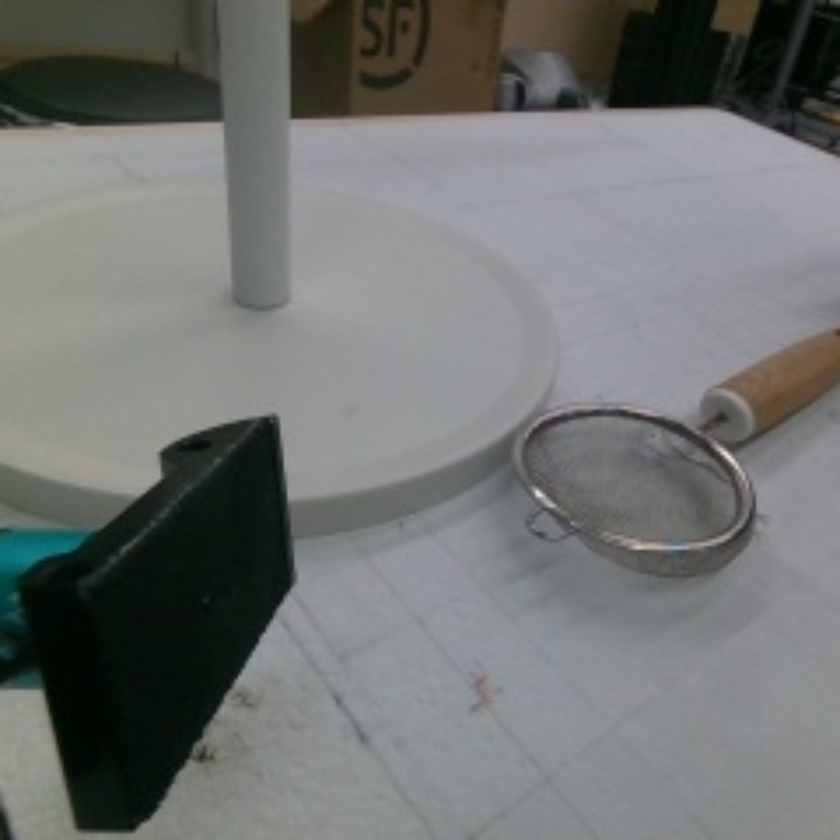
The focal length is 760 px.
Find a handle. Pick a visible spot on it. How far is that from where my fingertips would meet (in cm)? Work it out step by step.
Where the fingertips would meet: pixel (600, 470), depth ≈ 11.4 cm
Handle: pixel (750, 404), depth ≈ 25.5 cm
Forward = object depth − fingertip depth = 25.5 − 11.4 = 14.1 cm
Right of the fingertips ≈ 6.2 cm
Down from the fingertips ≈ -1.3 cm
Distance = √(forward² + right² + down²) = √(14.1² + 6.2² + (-1.3)²) = 15.5 cm
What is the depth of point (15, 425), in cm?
19.1
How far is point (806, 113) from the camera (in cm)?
351.8
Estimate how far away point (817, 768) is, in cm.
16.9
